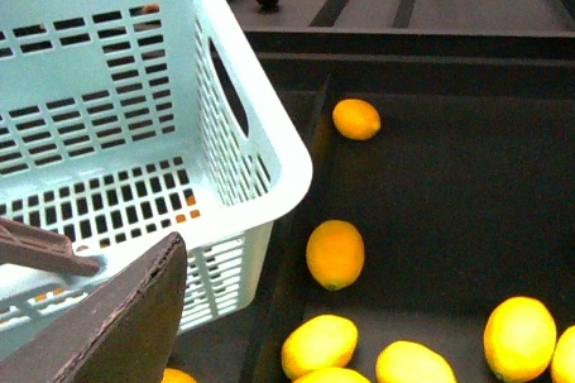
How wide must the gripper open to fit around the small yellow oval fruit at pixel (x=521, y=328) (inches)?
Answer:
To fit around the small yellow oval fruit at pixel (x=521, y=328), the fingers should spread 2.7 inches.
